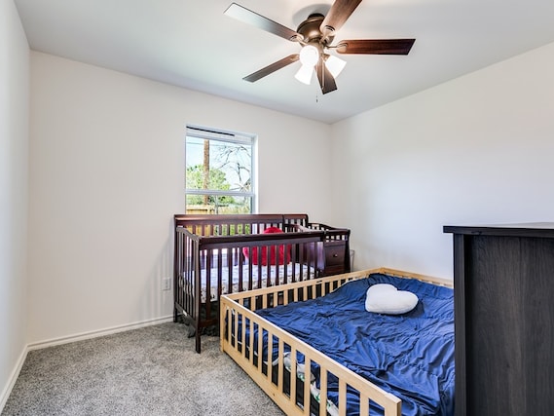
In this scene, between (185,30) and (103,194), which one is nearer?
(185,30)

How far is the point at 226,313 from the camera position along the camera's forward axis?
2114 millimetres

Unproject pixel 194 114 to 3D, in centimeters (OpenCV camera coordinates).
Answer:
(-87, -99, 302)

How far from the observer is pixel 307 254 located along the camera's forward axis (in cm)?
293

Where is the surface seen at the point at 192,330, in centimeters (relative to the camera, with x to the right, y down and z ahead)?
(-71, 104, 241)

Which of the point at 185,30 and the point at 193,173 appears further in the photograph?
the point at 193,173

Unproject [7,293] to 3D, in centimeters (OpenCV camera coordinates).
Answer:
(-160, 51, 173)

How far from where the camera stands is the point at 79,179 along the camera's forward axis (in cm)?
246

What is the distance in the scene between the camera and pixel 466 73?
257 cm

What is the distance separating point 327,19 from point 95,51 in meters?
1.90

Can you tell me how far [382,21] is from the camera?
1.86 metres

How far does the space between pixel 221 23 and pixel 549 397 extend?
91.5 inches

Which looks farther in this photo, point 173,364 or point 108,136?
point 108,136

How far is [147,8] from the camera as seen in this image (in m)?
1.80

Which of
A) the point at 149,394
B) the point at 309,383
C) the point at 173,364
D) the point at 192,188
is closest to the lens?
the point at 309,383

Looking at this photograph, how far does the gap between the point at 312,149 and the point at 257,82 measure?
1398 millimetres

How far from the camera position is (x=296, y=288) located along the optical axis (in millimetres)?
2555

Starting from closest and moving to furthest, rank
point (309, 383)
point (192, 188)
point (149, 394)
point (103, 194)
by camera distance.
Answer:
point (309, 383)
point (149, 394)
point (103, 194)
point (192, 188)

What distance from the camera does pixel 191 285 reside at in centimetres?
237

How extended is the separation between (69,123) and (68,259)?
3.77 feet

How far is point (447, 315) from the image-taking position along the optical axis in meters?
2.07

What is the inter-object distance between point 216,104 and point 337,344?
266cm

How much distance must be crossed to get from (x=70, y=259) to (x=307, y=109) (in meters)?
2.91
